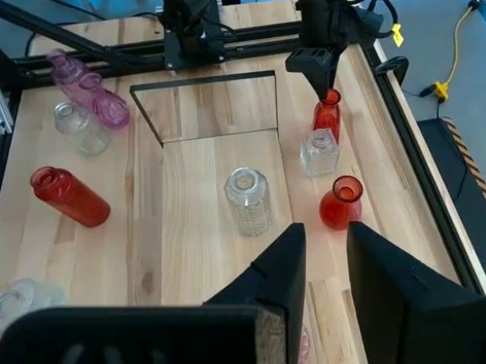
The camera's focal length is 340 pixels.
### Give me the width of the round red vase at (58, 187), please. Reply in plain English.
In reality, the round red vase at (58, 187) is 5.3cm wide.

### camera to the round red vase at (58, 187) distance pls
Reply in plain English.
The range from the camera to the round red vase at (58, 187) is 45.4cm.

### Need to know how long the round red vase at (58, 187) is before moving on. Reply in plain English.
Based on the photo, the length of the round red vase at (58, 187) is estimated at 13.2cm.

